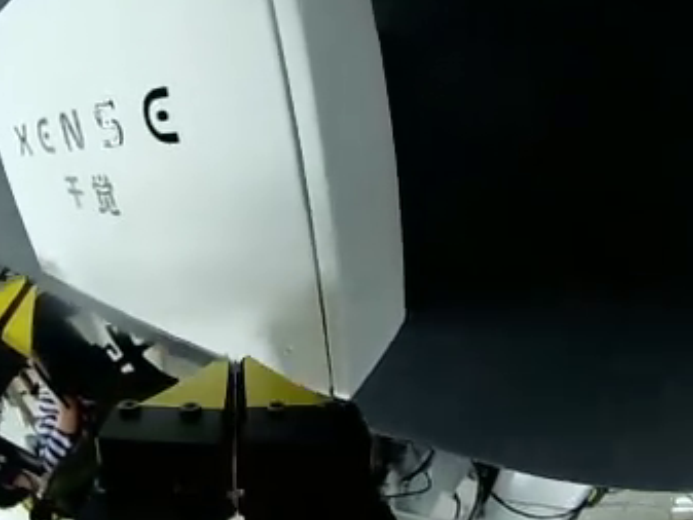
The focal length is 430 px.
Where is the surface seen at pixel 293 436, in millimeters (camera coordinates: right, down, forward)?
(-8, 32, 73)

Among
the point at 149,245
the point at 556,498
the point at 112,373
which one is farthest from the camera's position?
the point at 112,373

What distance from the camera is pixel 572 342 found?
11.5 cm

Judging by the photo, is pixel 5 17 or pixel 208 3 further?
pixel 5 17

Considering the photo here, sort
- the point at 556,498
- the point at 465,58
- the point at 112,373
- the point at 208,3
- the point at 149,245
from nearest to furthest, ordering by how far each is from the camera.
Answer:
the point at 208,3 → the point at 465,58 → the point at 149,245 → the point at 556,498 → the point at 112,373

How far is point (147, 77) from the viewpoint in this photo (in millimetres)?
86

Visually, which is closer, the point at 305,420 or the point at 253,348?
the point at 305,420

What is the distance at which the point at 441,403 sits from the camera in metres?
0.152

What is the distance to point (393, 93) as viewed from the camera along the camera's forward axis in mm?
108

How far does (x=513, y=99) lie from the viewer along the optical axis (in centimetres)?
9.4

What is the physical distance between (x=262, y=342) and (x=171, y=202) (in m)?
0.044

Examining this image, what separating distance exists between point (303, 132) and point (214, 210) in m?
0.029

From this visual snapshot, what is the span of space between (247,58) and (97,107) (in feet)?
0.166

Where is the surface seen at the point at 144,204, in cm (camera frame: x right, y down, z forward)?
(-5.5, -1.5, 10.8)

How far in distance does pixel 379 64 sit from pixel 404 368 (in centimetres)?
10.2

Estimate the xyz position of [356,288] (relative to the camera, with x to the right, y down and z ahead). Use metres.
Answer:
(0.003, 0.007, 0.103)

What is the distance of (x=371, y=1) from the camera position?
0.097 meters

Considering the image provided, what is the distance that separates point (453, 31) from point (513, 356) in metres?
0.094

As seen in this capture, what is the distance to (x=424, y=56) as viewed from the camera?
9.9 centimetres

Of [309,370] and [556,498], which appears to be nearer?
[309,370]

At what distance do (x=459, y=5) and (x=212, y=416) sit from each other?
106 millimetres

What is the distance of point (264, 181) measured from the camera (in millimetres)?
88

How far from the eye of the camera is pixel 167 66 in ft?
0.271
